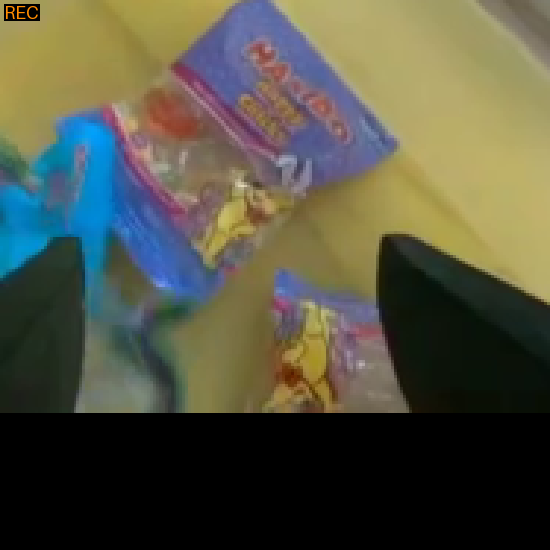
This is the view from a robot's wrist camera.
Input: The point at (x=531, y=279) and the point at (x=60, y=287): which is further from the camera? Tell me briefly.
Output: The point at (x=531, y=279) lies farther out.
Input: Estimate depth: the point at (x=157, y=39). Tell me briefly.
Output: Roughly 24.5 cm.
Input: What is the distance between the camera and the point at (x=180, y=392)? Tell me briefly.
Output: Approximately 20.5 cm.
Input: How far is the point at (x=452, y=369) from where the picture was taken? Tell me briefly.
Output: The depth is 9.2 cm.
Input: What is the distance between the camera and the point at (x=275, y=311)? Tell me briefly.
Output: Approximately 20.5 cm.
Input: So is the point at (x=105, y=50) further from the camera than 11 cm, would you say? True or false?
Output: True
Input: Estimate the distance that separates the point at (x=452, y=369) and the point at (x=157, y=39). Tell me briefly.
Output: They're about 18.4 cm apart.
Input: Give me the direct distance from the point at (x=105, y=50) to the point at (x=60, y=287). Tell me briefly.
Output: approx 17.4 cm
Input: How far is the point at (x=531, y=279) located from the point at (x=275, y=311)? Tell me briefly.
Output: The distance is about 8.3 cm.
